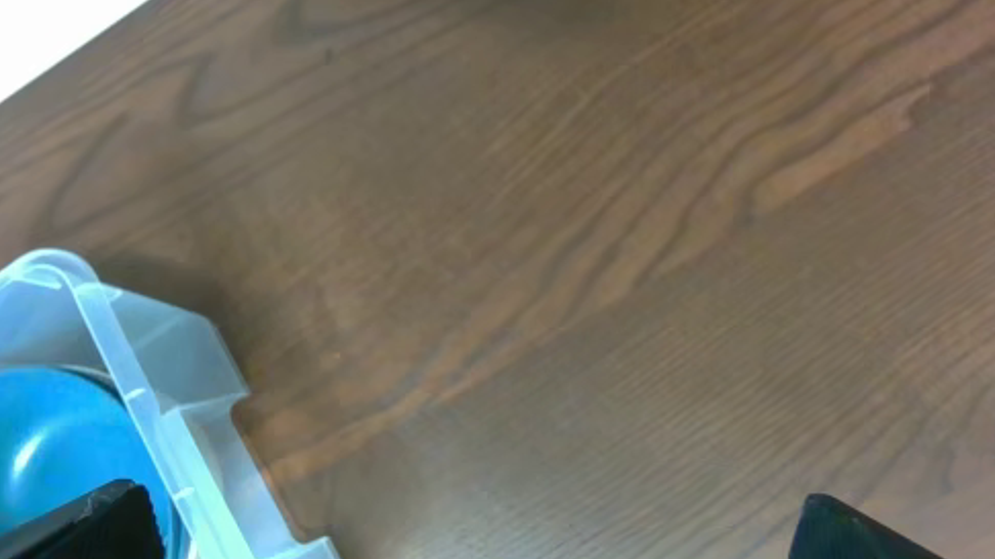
How far left/right must the TCP travel to sit in line with the blue bowl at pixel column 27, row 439 in millimetres? No need to be exact.
=> 256 mm left.
how far do the fingers have to go forward to get to the blue bowl
[millimetres] No need to be exact.
=> 241 mm.
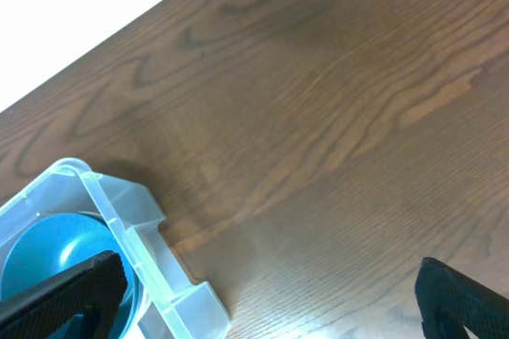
How far left/right must the TCP travel to sit in line with the blue bowl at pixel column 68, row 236 in millimetres? No need to be exact.
=> 257 mm left.
how far do the fingers have to go forward to get to the container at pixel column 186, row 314
[millimetres] No need to be exact.
=> 153 mm.
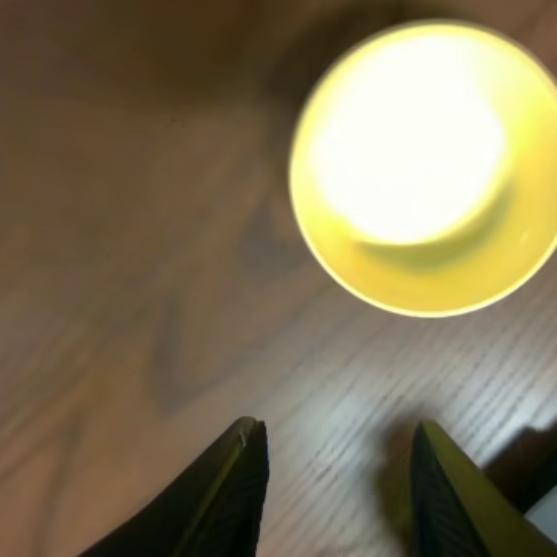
How far left/right must the TCP travel to sit in line with the yellow bowl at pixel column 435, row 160 in millimetres? No need to be exact.
=> 50 mm right.
how far do the fingers have to go forward to get to the yellow bowl
[millimetres] No need to be exact.
=> 181 mm.
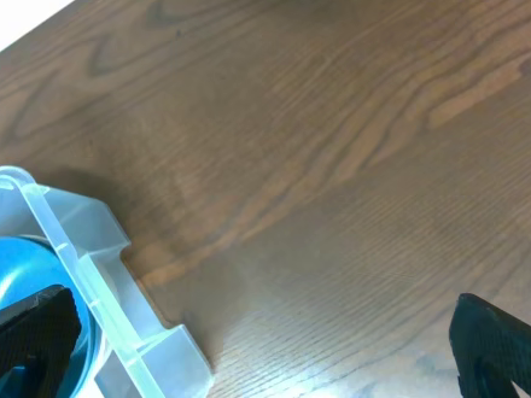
How far left/right must the TCP travel to sit in line with the container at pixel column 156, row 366 in millimetres? No need to be exact.
=> 84 mm left.
how far do the fingers have to go forward to get to the container
[millimetres] No need to be exact.
=> 154 mm.
